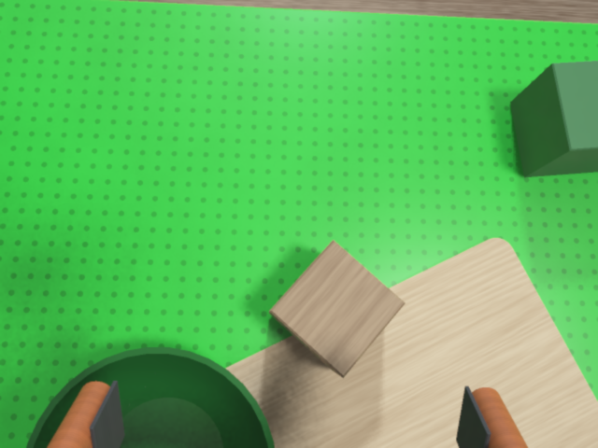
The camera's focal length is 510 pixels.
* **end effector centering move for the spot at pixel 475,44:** 114 mm to the right, 94 mm up
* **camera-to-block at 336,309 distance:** 236 mm
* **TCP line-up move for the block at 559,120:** 138 mm to the right, 59 mm up
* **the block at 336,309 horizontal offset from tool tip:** 20 mm to the right
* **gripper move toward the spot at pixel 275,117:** 12 mm to the left, 54 mm up, 186 mm forward
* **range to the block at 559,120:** 264 mm
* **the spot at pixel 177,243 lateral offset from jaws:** 66 mm to the left
